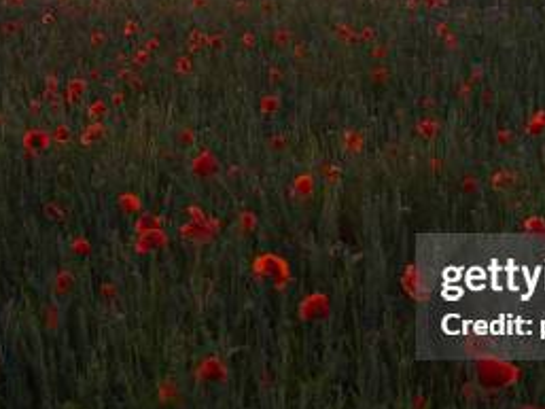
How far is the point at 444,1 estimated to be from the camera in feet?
24.4

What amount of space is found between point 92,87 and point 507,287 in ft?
10.5

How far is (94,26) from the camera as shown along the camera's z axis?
7254mm

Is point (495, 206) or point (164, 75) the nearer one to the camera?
point (495, 206)

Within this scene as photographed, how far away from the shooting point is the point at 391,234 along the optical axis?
120 inches

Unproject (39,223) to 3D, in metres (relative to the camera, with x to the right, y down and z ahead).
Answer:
(-0.72, 0.06, 3.26)

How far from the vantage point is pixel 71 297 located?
2.63 meters

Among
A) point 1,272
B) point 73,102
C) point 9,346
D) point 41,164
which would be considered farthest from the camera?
point 73,102

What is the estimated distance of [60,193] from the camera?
3432mm

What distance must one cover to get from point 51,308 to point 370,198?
114 cm

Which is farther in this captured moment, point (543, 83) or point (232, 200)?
point (543, 83)

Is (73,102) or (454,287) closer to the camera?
(454,287)

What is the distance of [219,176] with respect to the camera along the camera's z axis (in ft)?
11.3

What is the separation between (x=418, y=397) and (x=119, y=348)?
732mm

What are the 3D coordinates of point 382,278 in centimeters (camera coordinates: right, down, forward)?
(28, 18, 262)

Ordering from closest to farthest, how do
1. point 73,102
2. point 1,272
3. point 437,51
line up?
point 1,272
point 73,102
point 437,51

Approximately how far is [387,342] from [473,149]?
1551 millimetres

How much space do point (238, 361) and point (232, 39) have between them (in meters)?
4.38

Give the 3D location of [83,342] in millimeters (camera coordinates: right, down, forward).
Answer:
(-429, 313, 2406)

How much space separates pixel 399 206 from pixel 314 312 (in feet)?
3.31

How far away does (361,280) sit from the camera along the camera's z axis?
2.82m

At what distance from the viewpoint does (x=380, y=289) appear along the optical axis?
2620 mm

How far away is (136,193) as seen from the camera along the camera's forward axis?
342cm
